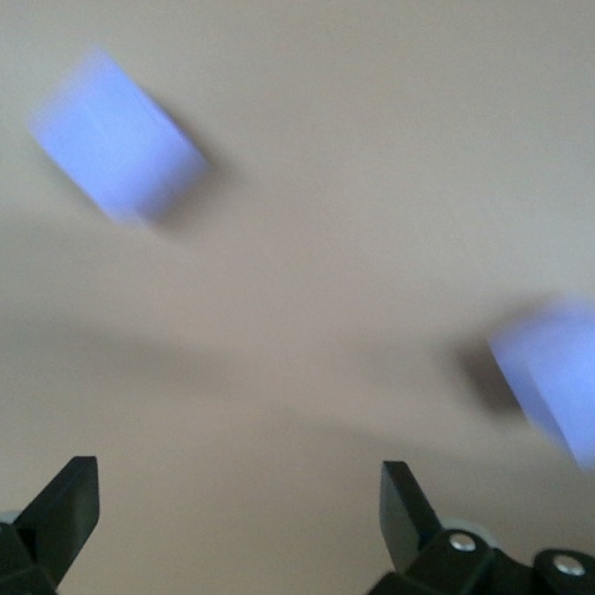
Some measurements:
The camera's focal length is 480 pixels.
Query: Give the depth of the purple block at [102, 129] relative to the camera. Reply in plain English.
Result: That's 255mm.
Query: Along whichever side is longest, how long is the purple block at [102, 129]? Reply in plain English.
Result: Maybe 103mm.
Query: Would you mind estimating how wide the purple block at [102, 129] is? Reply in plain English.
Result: 61mm wide.
